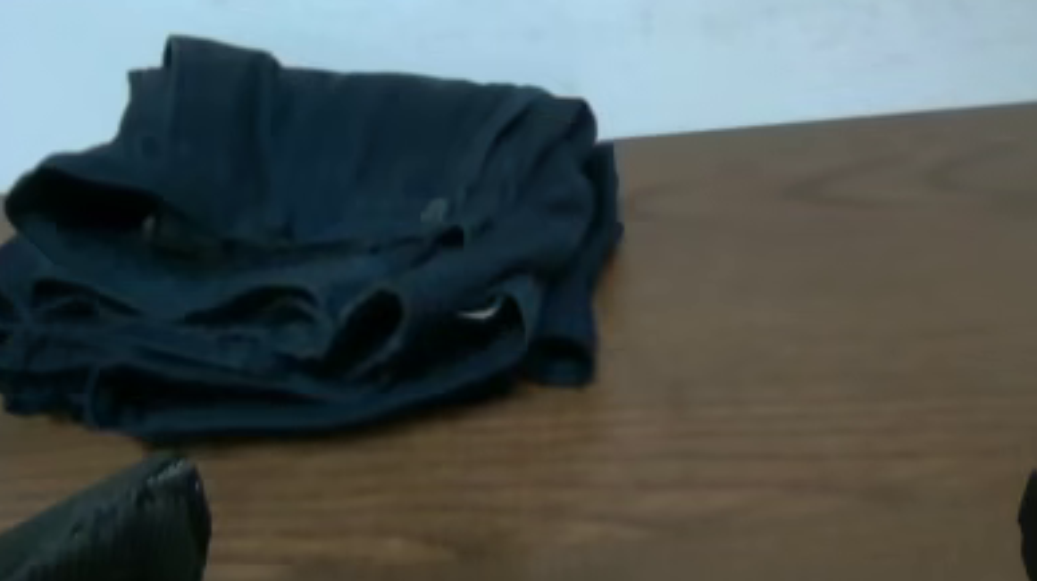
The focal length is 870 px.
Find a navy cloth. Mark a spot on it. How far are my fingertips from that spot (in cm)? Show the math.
Where the fingertips would meet: at (611, 498), depth: about 9.5 cm
Navy cloth: at (365, 293), depth: about 33.1 cm
Forward = object depth - fingertip depth = 33.1 - 9.5 = 23.6 cm
Right of the fingertips: about -9.6 cm
Down from the fingertips: about 0.5 cm
Straight-line distance = sqrt(forward^2 + right^2 + down^2) = sqrt(23.6^2 + (-9.6)^2 + 0.5^2) = 25.5 cm
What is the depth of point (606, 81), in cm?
61.7
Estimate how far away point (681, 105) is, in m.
0.632
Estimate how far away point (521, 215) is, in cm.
43.3
